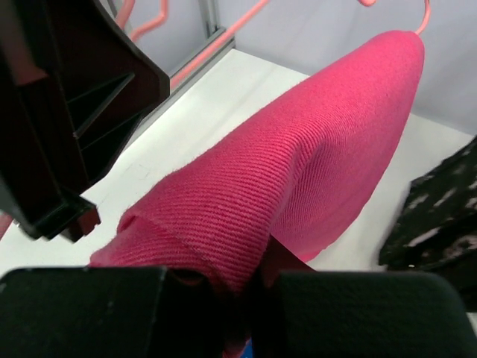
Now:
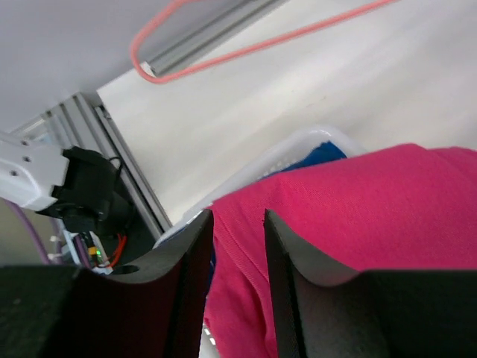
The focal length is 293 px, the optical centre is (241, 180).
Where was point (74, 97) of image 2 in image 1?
out of view
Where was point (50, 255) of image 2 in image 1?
out of view
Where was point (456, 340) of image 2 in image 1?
on the gripper
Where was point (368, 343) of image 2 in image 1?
on the gripper
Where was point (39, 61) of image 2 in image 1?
out of view
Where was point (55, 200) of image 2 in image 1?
moved
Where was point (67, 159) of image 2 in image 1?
moved
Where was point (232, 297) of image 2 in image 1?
out of view
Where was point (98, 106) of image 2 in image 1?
out of view
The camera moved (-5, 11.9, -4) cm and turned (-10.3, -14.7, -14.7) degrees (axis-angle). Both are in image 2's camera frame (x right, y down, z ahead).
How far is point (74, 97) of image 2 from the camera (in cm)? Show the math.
Match in image 1: out of view, so can't triangulate
Depth by eye ≈ 59.5 cm
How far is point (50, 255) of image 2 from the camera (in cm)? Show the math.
Match in image 1: out of view, so can't triangulate
Depth by eye ≈ 43.4 cm
